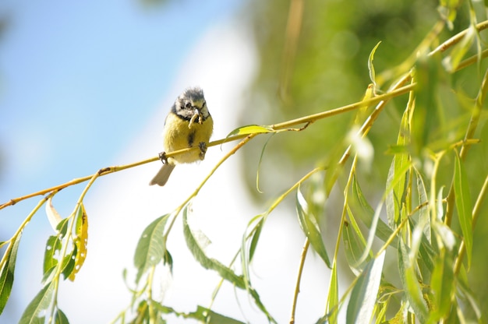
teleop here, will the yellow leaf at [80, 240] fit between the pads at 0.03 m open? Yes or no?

Yes

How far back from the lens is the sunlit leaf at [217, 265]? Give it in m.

Roughly 0.901 m from the viewpoint.

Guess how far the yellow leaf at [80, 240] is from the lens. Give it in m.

That's 1.012 m.

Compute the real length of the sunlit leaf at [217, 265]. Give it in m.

It comes to about 0.132 m.

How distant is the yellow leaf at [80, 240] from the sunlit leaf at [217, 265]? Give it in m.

I'd say 0.182 m.

